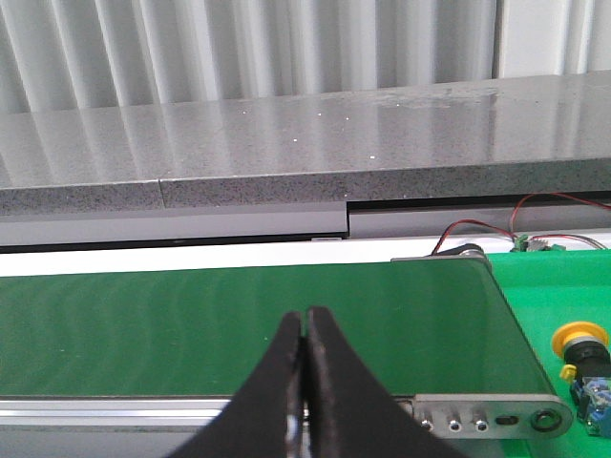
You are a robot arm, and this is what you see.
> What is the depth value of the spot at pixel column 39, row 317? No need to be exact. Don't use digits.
Thirty-six centimetres
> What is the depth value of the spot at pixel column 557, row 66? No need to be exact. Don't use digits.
Ninety-eight centimetres
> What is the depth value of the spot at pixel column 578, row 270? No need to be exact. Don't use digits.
Forty-five centimetres
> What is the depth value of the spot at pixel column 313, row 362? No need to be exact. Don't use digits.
Nine centimetres
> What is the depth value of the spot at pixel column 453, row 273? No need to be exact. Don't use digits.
Thirty-seven centimetres
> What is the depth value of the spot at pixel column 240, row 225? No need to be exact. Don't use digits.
Sixty centimetres
